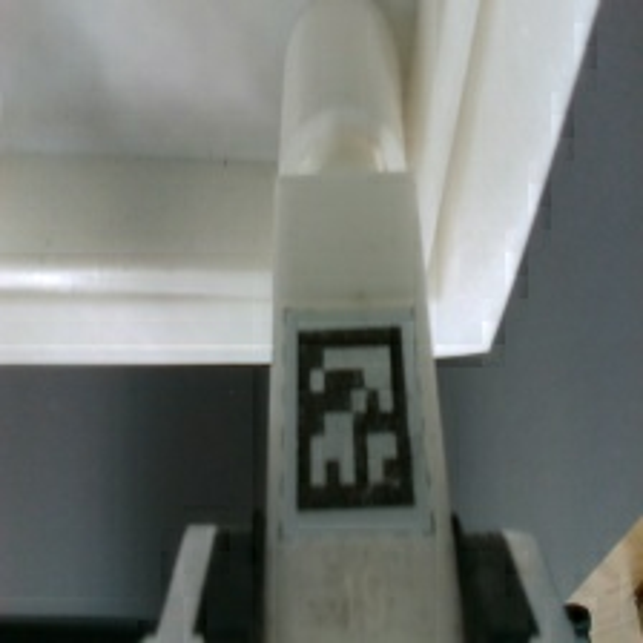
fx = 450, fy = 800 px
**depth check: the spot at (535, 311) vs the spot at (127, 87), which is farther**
Of the spot at (535, 311) and the spot at (127, 87), the one sitting further away is the spot at (535, 311).

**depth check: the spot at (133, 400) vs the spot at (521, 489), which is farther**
Of the spot at (133, 400) and the spot at (521, 489), the one sitting further away is the spot at (521, 489).

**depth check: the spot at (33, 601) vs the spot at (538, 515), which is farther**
Of the spot at (33, 601) and the spot at (538, 515), the one sitting further away is the spot at (33, 601).

